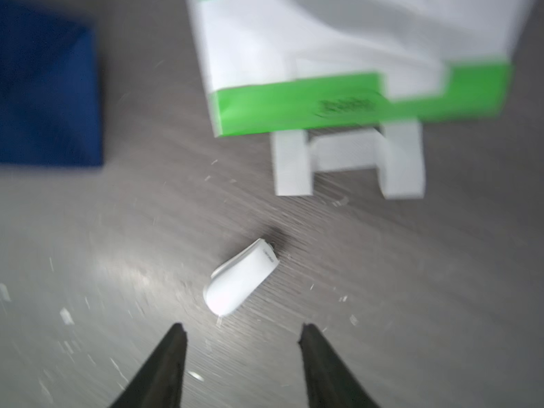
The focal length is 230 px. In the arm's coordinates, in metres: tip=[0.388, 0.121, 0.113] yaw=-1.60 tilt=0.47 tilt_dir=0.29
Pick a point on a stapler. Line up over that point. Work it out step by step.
Stapler: at (241, 277)
Where the gripper would land: (267, 277)
Error right in the image ~ -0.018 m
Error up in the image ~ 0.000 m
Image right, in the arm's axes = (cos(yaw), sin(yaw)) = (cos(-1.60), sin(-1.60)) = (-0.029, -1.000)
Image up, in the arm's axes = (-sin(yaw), cos(yaw)) = (1.000, -0.029)
Move = error right * image right + error up * image up = -0.018 * (-0.029, -1.000) + 0.000 * (1.000, -0.029) = (0.001, 0.018) m
Goal = tip + move = (0.388, 0.121) + (0.001, 0.018) = (0.389, 0.139) m
Length of the move = sqrt(0.001**2 + 0.018**2) = 0.018 m
Lined up already (within 0.02 m)? 0.018 < 0.02, so yes
